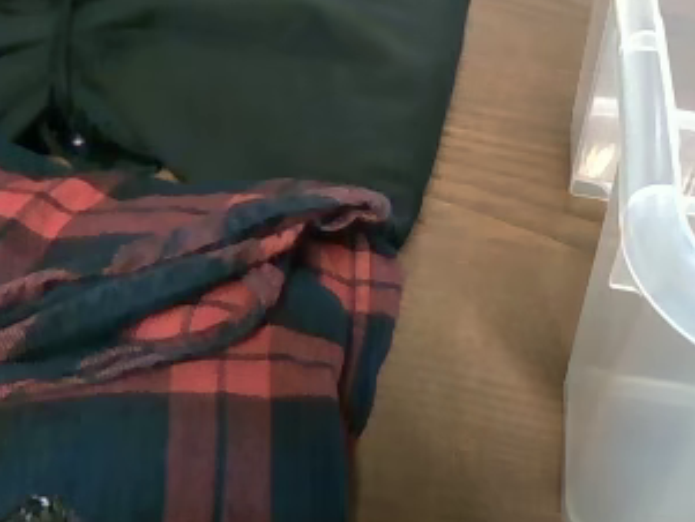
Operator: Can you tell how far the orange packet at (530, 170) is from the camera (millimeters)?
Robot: I can't find the orange packet in this picture.
Operator: Measure how much further back the spot at (435, 197) is relative to the red plaid shirt at (21, 356). (in millimeters)
Robot: Approximately 114 mm
Operator: How far is the spot at (268, 292) from the spot at (409, 453) (millimeters)?
Robot: Approximately 70 mm
Operator: Please determine whether the spot at (202, 359) is closer to the camera than the black garment at (229, 19). (yes/no)
Robot: Yes
